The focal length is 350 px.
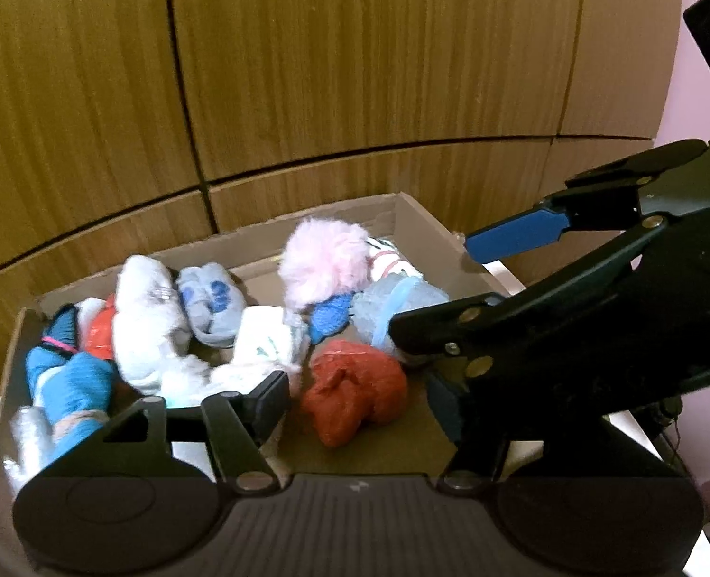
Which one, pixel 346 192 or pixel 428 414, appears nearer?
pixel 428 414

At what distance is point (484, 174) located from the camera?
28.8 cm

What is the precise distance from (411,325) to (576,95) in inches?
12.39

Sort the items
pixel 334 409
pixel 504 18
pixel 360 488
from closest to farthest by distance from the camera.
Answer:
pixel 360 488
pixel 334 409
pixel 504 18

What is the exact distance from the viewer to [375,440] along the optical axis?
167 millimetres

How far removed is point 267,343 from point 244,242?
9.4 centimetres

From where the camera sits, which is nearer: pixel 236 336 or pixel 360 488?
pixel 360 488

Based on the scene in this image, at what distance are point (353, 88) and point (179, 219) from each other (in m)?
0.14

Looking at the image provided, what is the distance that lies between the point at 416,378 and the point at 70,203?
23.9 cm

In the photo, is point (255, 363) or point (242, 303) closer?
point (255, 363)

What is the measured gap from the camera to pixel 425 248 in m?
0.24

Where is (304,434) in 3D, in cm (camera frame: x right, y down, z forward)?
(-2.6, 7.4, 16.8)

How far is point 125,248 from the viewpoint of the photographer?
20.2 cm

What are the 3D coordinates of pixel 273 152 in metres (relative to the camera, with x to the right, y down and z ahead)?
(-0.051, -0.085, 0.207)

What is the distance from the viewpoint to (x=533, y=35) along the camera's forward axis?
0.20m

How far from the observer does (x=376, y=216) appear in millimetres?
263

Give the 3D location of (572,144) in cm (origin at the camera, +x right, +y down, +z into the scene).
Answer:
(23.4, -15.6, 30.6)

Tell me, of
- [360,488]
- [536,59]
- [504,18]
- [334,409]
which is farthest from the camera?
[536,59]

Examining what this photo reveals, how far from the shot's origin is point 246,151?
0.20 meters

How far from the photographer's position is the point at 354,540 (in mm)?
41

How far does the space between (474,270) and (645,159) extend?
0.377 feet

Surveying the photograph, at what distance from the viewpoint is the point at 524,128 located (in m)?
0.27

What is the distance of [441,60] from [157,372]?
25.9 centimetres
